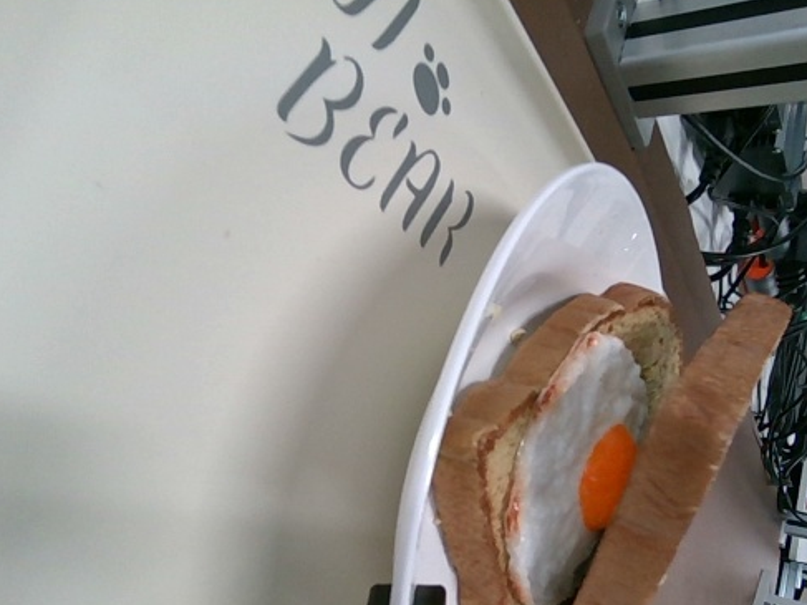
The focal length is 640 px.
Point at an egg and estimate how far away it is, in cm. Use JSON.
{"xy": [575, 459], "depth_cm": 18.7}
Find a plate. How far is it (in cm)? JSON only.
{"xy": [582, 239], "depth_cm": 20.4}
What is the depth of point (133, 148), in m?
0.120
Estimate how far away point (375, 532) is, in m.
0.190
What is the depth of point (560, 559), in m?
0.190
